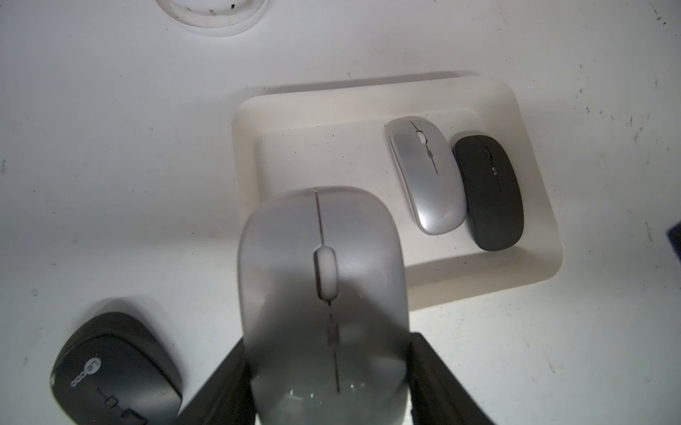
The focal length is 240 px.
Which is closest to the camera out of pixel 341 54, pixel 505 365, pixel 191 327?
pixel 191 327

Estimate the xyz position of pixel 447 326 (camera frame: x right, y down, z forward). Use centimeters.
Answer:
(10.6, 10.6, 22.8)

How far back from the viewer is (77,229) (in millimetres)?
209

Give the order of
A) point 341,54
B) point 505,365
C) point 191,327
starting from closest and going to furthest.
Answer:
point 191,327, point 505,365, point 341,54

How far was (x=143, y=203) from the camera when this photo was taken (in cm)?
21.9

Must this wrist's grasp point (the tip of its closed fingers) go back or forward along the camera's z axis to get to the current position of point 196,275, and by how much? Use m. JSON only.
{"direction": "forward", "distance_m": 0.117}

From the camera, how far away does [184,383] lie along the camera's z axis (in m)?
0.197

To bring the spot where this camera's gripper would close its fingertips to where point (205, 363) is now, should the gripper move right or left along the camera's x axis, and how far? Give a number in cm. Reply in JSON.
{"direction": "left", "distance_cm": 11.1}

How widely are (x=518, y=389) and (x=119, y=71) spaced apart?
48.7 centimetres

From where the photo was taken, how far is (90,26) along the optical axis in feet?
0.803

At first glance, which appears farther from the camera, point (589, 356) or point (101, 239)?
point (589, 356)

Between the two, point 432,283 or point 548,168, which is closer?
point 432,283

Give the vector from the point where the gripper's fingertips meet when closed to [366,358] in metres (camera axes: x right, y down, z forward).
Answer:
(0.009, -0.010, -0.026)

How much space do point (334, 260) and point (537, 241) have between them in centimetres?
25.0

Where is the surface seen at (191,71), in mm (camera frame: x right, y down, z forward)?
(-151, -133, 247)

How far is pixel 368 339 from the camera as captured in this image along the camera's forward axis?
70 millimetres

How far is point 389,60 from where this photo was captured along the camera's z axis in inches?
10.88

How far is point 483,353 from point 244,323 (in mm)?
250

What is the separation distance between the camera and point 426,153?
22.9 cm

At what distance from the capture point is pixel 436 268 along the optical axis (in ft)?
0.771

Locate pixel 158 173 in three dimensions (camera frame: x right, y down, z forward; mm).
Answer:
(-169, -31, 225)

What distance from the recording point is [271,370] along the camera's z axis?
0.220ft

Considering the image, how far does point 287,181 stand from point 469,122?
0.691 ft

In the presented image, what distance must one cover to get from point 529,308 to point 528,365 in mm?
49

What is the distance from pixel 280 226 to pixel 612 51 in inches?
19.64

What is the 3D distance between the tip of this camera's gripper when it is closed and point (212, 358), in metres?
0.165
